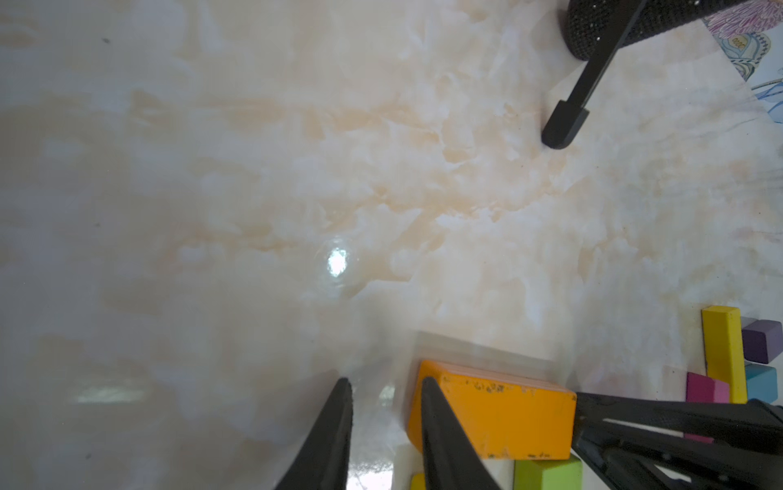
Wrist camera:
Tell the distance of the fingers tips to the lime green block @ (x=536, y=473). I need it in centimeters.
Around 8.8 centimeters to the lime green block @ (x=536, y=473).
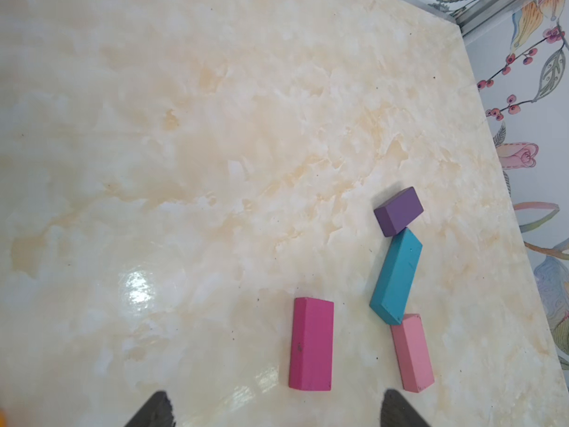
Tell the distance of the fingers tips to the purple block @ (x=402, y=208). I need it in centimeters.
Around 27.1 centimeters to the purple block @ (x=402, y=208).
